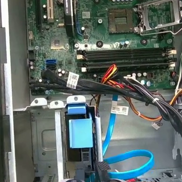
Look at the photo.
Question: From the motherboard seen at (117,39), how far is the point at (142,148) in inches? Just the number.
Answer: 7.5

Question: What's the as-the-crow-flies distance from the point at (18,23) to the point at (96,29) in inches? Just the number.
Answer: 5.0

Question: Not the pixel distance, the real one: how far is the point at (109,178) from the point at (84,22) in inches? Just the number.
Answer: 10.4

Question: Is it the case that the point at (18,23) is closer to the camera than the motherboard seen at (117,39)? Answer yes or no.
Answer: Yes.

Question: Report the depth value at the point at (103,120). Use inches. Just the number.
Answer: 12.8

